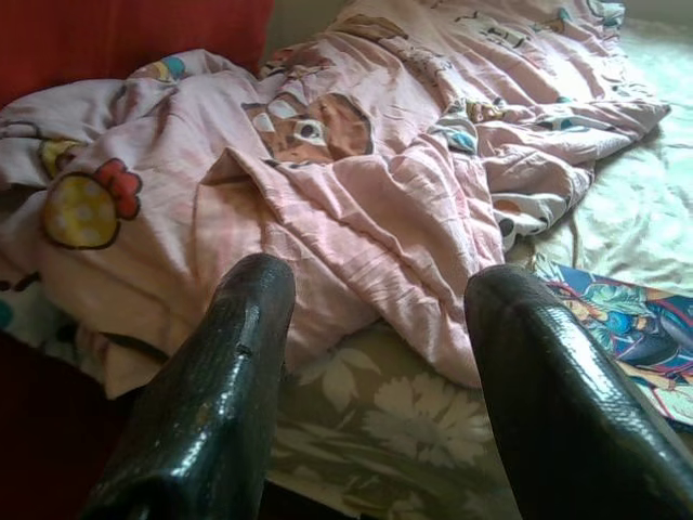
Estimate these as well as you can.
Of point (x=302, y=235) and point (x=540, y=144), the one in front from the camera's view is point (x=302, y=235).
The distance of point (x=135, y=145) from point (x=302, y=235) is about 178 mm.
When point (x=382, y=63) and point (x=465, y=109) are compared by distance to the camera, the closer is point (x=465, y=109).
The estimated depth of point (x=135, y=145) from the camera is 399 mm.
Seen from the camera, point (x=322, y=230) lies at a depth of 386 mm.
